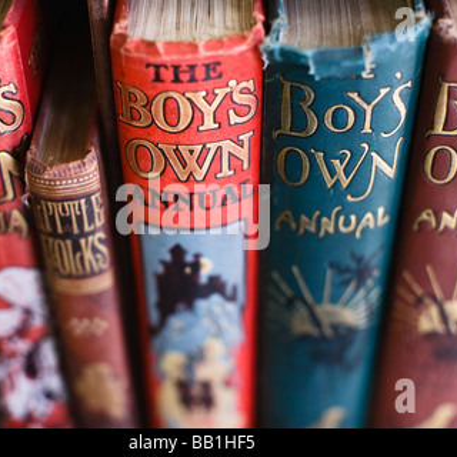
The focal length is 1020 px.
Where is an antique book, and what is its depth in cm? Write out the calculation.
Position in the image: (80, 233)
Edges: (63, 10), (100, 427)
Apparent span = sqrt((100 - 63)^2 + (427 - 10)^2) = 419 px
Physical span ≈ 16.0 cm
Depth = focal length * physical span / apparent span = 1020 * 16.0 / 419 = 38.9 cm
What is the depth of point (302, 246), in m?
0.39
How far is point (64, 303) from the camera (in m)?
0.40
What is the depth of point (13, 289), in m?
0.41
